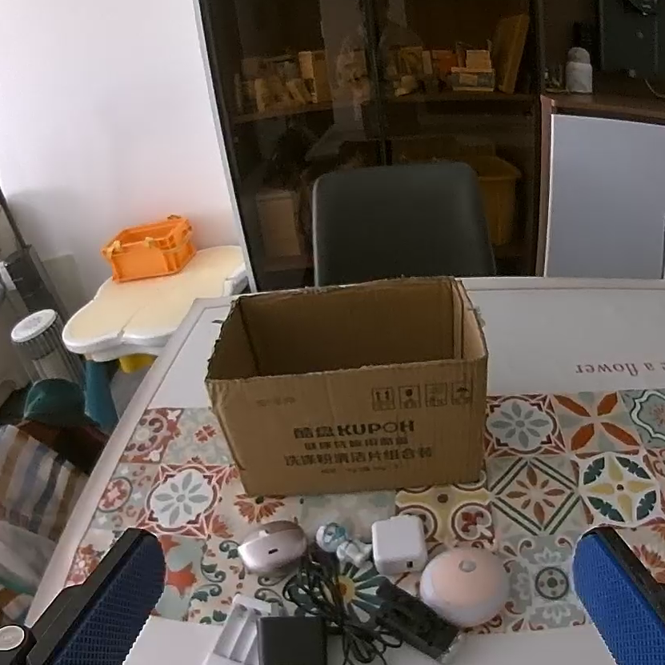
the cardboard box at [350, 387] width across = 22.6 cm.
the cardboard box at [350, 387] z-depth = 39.1 cm.
